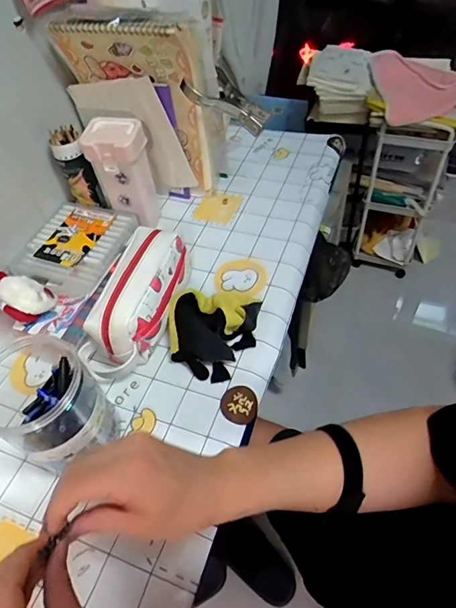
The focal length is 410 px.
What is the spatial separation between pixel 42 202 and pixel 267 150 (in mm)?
451

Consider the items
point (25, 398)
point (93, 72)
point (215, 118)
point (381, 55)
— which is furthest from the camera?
point (381, 55)

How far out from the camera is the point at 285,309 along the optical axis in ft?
2.026

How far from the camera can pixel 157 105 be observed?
638mm

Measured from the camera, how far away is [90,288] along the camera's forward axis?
0.608 meters

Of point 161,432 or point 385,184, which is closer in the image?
point 161,432

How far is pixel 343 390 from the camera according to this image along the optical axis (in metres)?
1.427

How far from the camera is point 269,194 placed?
773mm

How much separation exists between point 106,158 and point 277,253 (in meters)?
0.296

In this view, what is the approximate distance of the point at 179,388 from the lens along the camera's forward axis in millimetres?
537

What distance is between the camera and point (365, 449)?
42.2 centimetres

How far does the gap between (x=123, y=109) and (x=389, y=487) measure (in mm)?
647

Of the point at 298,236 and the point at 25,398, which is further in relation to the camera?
the point at 298,236

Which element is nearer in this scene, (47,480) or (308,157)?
(47,480)

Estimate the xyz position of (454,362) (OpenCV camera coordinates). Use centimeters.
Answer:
(79.2, 20.5, 145.2)

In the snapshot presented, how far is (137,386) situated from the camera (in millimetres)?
544

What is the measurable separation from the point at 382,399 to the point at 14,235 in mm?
1251

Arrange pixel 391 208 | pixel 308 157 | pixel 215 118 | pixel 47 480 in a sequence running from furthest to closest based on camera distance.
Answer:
pixel 391 208
pixel 308 157
pixel 215 118
pixel 47 480

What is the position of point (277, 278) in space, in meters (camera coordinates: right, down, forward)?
(0.076, -0.040, 0.643)

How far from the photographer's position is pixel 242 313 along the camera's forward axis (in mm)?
561

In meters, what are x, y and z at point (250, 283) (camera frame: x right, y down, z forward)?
(0.035, -0.032, 0.641)

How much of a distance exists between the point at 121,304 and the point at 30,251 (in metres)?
0.241

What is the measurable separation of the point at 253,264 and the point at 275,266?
38mm
